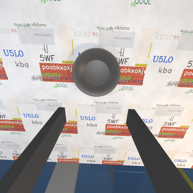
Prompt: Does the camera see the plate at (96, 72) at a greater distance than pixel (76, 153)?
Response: No.

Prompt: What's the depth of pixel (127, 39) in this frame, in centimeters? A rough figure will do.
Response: I'd estimate 31 cm.

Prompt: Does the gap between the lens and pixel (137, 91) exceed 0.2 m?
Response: Yes.

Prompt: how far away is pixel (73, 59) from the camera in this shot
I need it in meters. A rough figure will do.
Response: Close to 0.33 m.

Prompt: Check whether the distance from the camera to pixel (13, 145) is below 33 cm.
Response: No.

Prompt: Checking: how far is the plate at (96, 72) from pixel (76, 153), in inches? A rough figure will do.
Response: Looks like 18 in.

